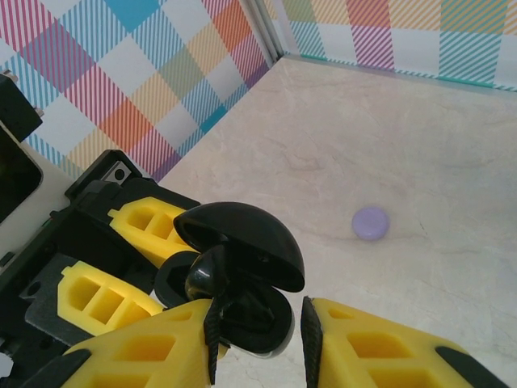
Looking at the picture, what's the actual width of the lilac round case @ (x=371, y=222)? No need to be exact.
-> 2 inches
